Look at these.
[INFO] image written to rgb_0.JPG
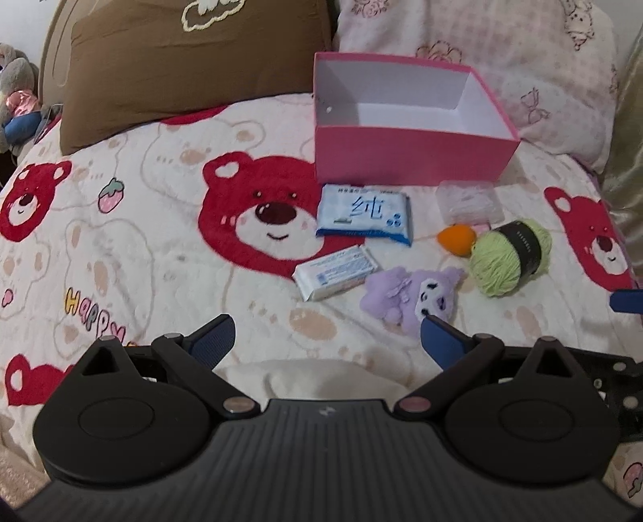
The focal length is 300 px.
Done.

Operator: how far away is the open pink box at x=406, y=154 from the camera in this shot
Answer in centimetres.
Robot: 36.5 centimeters.
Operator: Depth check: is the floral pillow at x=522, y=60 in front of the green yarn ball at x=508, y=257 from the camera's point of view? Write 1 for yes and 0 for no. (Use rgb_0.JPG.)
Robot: 0
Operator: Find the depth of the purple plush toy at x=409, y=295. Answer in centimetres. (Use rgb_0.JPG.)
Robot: 29.7 centimeters.
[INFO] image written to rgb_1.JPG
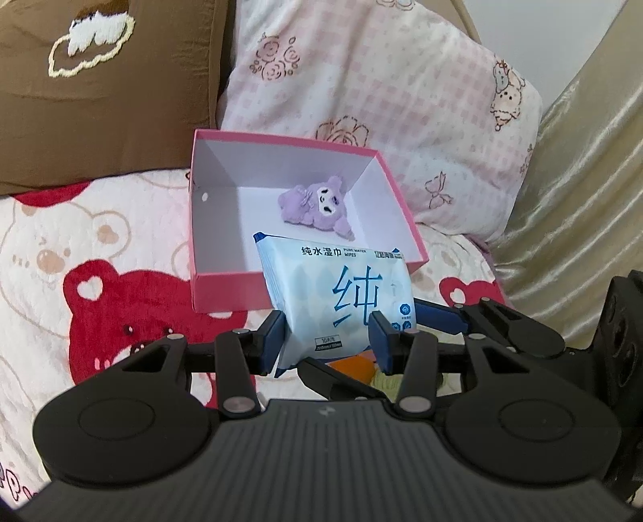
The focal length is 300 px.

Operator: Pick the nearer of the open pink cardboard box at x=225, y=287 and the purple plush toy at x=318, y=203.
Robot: The open pink cardboard box.
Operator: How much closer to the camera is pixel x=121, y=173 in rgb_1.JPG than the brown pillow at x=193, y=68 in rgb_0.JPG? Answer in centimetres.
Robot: 7.5 centimeters.
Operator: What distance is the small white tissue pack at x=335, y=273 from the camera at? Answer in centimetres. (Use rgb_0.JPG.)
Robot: 33.2 centimeters.
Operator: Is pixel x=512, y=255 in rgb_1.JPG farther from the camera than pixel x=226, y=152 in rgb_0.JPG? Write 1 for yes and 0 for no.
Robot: 1
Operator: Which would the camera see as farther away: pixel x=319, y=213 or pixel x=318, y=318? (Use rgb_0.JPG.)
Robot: Pixel x=319, y=213.
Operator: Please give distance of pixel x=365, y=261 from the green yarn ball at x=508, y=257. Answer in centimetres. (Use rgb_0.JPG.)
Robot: 16.9 centimeters.
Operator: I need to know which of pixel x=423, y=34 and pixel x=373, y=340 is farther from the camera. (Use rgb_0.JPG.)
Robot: Pixel x=423, y=34.
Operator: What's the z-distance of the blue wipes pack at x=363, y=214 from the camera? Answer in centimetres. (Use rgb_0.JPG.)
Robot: 37.6 centimeters.
